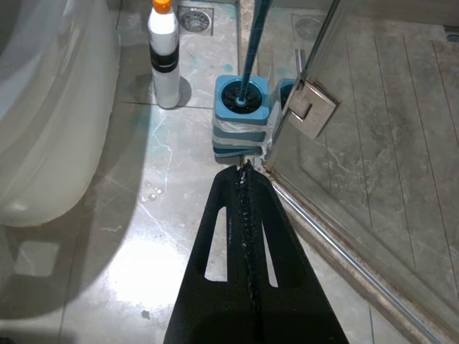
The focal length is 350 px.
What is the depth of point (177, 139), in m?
0.805
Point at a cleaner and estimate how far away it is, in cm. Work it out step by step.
Location: (163, 52)
Edge pixels: (149, 54), (178, 53)
Span in pixels = sqrt((178 - 149)**2 + (54 - 53)**2) = 29 px
Real span ~ 5.6 cm
Distance = focal length * real span / span in pixels = 350 * 5.6 / 29 = 67.6 cm
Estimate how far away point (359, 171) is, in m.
0.533
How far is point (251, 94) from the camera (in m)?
0.663
